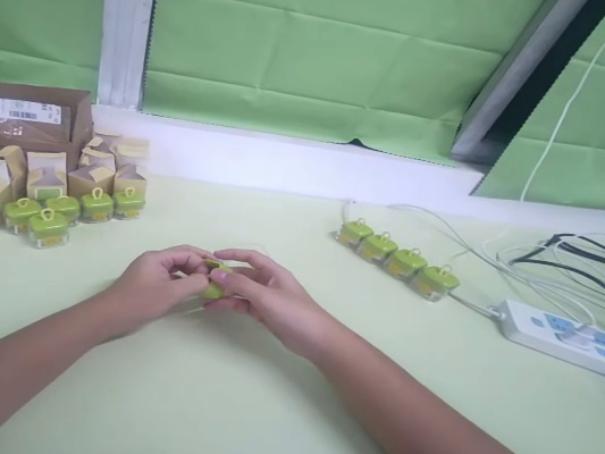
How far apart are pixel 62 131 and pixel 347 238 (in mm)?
502

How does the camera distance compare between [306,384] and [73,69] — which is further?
[73,69]

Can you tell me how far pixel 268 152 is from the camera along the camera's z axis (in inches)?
29.43

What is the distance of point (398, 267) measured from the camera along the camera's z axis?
2.020 ft

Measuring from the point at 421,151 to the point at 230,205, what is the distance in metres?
0.508

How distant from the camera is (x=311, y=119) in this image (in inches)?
30.88

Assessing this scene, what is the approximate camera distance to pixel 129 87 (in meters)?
0.602

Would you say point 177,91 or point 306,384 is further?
point 177,91

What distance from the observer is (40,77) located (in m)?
0.597

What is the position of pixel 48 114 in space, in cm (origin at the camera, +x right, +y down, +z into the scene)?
(-35.2, -20.4, 42.4)

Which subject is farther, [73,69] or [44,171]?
[73,69]

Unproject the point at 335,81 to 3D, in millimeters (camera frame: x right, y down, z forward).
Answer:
(72, -395, 710)

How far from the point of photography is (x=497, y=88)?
2.564 ft

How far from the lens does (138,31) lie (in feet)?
1.732

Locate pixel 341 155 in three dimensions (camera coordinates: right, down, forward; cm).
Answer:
(8.3, -20.5, 78.5)

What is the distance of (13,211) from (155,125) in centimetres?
33.9

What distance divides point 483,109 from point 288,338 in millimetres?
764

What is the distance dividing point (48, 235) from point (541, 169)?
0.962 m

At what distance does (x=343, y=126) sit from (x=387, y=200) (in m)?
0.241

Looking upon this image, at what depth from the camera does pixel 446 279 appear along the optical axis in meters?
0.590

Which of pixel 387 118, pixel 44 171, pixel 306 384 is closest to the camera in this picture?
pixel 306 384

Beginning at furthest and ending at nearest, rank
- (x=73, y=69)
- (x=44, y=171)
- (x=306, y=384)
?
(x=73, y=69), (x=44, y=171), (x=306, y=384)

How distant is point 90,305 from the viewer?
1.032ft
